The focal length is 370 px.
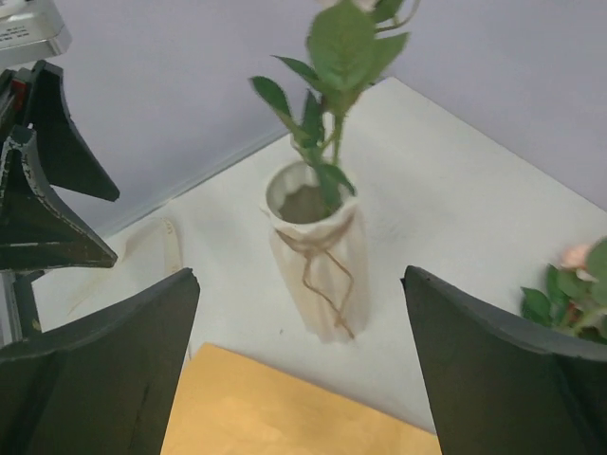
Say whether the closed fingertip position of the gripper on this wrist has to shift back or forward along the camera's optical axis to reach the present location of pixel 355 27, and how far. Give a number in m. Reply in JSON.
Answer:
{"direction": "forward", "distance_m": 0.026}

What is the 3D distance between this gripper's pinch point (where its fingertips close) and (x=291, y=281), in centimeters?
16.5

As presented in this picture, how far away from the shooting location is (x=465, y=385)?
0.096 m

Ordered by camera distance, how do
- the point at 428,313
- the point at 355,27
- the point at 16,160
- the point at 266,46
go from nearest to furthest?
the point at 428,313, the point at 355,27, the point at 16,160, the point at 266,46

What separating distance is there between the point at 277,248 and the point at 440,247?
0.924ft

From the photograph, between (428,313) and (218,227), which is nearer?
(428,313)

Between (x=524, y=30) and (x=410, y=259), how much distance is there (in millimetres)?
304

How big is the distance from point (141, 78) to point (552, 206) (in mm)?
596

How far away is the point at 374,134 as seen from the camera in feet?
2.034

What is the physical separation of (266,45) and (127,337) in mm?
608

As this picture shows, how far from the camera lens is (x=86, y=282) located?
538 mm

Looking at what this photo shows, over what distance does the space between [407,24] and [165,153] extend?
45.1 centimetres

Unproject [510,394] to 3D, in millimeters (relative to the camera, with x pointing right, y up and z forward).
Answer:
(42, -33, 74)

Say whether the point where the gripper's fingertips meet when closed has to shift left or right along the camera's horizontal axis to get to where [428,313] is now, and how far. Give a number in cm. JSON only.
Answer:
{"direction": "right", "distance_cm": 4.3}

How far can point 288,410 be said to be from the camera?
40.1cm

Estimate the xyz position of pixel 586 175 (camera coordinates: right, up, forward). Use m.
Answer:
(0.360, 0.072, 0.467)

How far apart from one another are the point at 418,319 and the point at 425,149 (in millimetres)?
502

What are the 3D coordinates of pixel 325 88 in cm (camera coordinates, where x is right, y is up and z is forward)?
(1.2, 7.8, 20.1)

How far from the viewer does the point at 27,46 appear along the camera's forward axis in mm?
204

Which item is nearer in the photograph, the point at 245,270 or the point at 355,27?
the point at 355,27

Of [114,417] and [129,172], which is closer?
[114,417]

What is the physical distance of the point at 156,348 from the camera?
0.358 feet

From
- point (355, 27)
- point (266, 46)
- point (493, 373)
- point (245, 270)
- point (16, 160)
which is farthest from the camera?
point (266, 46)

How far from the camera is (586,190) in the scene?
47.8cm

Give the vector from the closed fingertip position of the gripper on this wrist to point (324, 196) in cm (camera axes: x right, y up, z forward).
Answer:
(1.5, 4.2, 10.6)

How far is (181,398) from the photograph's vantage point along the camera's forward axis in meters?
0.425

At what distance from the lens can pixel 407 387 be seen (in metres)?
0.398
